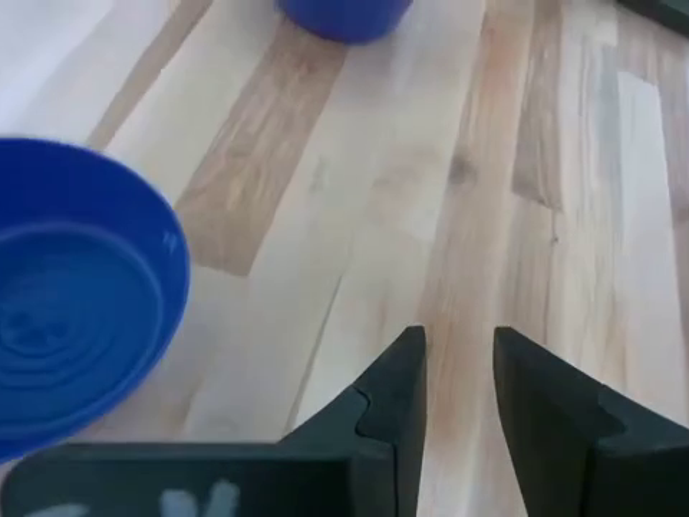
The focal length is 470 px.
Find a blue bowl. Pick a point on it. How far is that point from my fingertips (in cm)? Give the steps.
Where the fingertips would meet: pixel (460, 340), depth ~ 10.9 cm
Blue bowl: pixel (73, 263), depth ~ 20.0 cm
Forward = object depth - fingertip depth = 20.0 - 10.9 = 9.1 cm
Right of the fingertips ~ -15.9 cm
Down from the fingertips ~ -1.8 cm
Total distance = sqrt(forward**2 + right**2 + down**2) = sqrt(9.1**2 + (-15.9)**2 + (-1.8)**2) = 18.4 cm
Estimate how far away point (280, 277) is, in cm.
22.8
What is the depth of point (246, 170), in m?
0.25
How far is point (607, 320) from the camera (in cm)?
28.1
